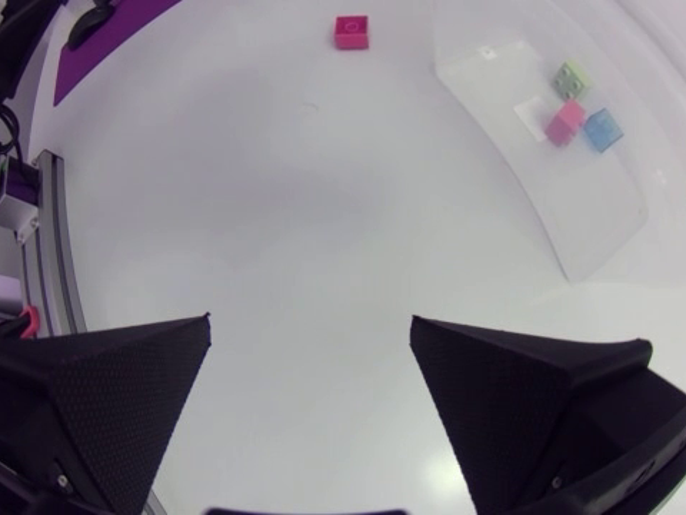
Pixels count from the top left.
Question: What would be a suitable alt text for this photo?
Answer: A black robot gripper is open above a white surface, with a few small colorful blocks near the top.

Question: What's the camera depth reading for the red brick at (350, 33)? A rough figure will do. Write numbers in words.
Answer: twenty-six centimetres

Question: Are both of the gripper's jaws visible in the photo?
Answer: Yes, one dark jaw is visible on each side of the lower part of the photo.

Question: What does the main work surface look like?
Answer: It is a smooth, plain white surface.

